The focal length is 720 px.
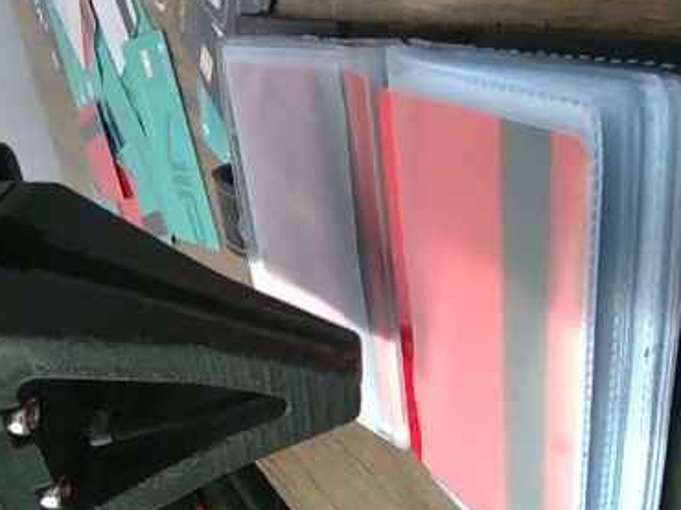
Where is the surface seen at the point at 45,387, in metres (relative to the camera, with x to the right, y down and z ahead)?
(-0.056, 0.025, 0.140)

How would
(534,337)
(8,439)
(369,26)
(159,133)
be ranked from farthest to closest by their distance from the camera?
(159,133)
(369,26)
(8,439)
(534,337)

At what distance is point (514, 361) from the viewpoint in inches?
4.66

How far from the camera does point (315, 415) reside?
14.7cm

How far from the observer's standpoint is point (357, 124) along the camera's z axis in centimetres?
14.8

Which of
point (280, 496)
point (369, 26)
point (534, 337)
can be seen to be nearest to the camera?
point (534, 337)

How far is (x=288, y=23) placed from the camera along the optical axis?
0.183 meters

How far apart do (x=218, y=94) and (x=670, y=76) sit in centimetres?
17.9

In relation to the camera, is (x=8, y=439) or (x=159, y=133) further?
(x=159, y=133)

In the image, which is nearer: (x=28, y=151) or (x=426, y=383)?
(x=426, y=383)

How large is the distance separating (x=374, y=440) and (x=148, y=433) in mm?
81

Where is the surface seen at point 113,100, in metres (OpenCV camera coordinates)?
(-0.109, -0.074, 0.365)

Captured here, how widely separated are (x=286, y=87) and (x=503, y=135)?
0.073 metres

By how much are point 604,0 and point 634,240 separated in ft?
0.113

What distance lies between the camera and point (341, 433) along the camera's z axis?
0.793 feet

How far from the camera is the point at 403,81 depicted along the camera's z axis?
0.414 ft

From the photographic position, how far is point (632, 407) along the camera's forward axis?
100mm

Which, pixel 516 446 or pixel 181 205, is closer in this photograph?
pixel 516 446

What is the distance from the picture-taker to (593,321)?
100 mm

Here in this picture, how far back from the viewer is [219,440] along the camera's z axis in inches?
5.82

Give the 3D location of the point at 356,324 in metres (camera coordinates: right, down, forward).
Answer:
(0.004, 0.017, 0.171)

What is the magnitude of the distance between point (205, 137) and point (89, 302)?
144mm

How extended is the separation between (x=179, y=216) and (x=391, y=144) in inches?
8.16
